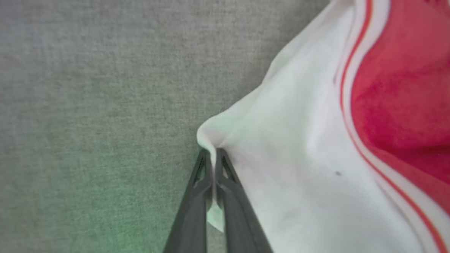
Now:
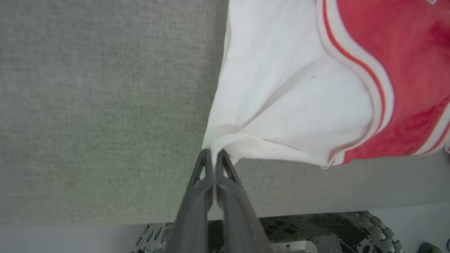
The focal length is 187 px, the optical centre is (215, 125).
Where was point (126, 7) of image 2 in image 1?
out of view
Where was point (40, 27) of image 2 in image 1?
out of view
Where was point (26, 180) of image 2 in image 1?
out of view
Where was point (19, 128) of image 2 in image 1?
out of view
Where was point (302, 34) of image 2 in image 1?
out of view
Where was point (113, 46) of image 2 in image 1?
out of view
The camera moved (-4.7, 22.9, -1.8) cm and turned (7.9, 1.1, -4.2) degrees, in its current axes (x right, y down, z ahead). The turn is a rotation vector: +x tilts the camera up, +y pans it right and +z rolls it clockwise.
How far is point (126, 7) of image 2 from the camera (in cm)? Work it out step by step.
Match in image 1: out of view, so can't triangulate
Depth: about 11.3 cm
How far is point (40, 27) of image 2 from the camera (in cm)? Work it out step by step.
Match in image 1: out of view, so can't triangulate
Depth: about 10.5 cm
